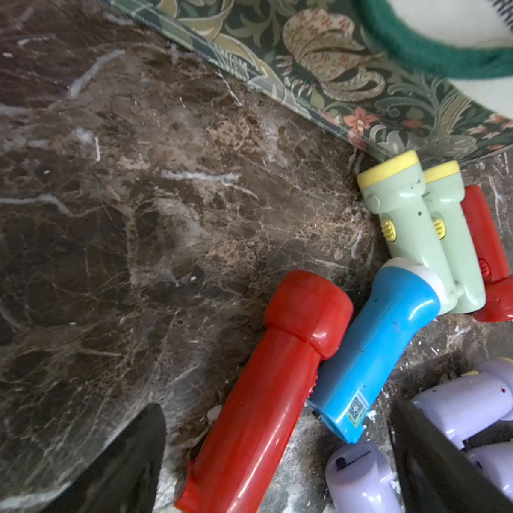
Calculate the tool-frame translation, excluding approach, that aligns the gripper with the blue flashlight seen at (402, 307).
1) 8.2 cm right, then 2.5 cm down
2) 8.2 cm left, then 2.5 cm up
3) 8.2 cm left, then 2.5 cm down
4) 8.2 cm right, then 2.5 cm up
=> 1) 8.2 cm right, then 2.5 cm down
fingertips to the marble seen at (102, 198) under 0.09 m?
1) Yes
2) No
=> 2) No
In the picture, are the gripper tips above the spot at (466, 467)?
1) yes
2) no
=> 1) yes
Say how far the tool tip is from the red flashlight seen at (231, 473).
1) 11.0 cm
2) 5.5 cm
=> 2) 5.5 cm
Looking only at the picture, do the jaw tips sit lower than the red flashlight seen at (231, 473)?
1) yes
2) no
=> 2) no
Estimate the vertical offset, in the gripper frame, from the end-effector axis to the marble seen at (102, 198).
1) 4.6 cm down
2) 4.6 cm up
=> 2) 4.6 cm up
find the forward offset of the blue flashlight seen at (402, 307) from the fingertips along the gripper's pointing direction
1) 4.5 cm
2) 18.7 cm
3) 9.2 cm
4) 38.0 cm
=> 3) 9.2 cm
